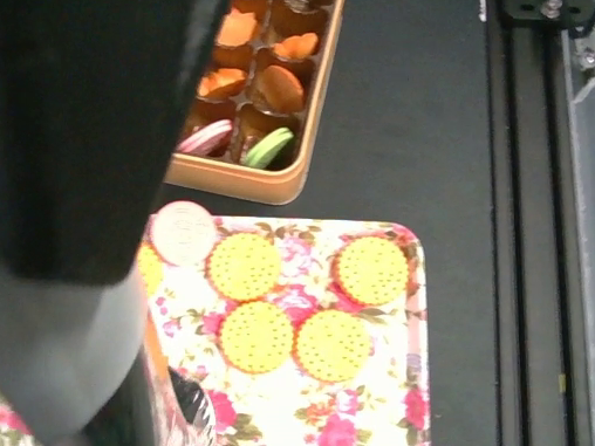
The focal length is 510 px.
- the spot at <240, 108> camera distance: 13 in
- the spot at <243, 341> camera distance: 13 in
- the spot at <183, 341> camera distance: 13 in
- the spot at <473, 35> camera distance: 16 in
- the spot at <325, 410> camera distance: 13 in
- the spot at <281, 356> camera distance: 13 in
